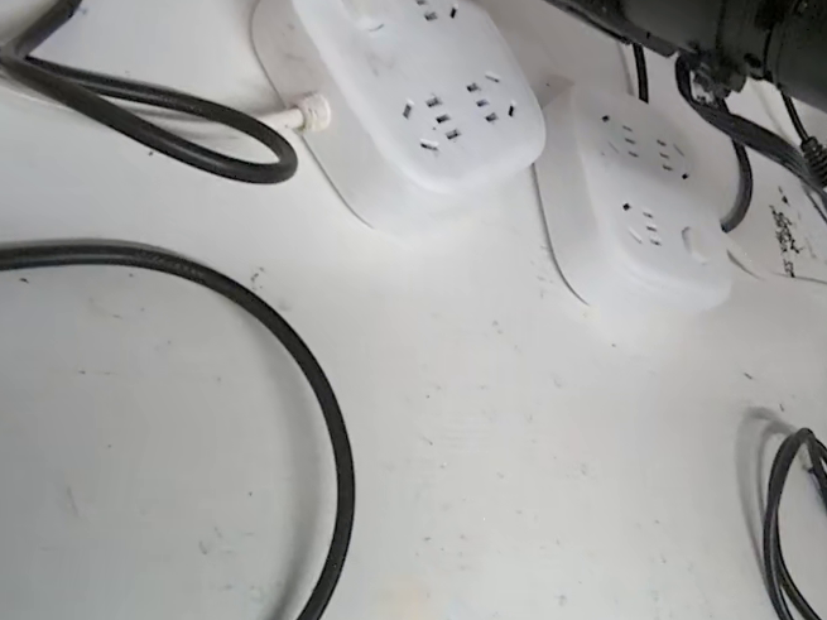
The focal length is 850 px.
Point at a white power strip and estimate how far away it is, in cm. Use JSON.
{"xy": [638, 239], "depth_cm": 35.7}
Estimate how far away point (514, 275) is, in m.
0.344
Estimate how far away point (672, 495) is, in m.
0.360
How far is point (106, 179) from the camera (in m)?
0.240
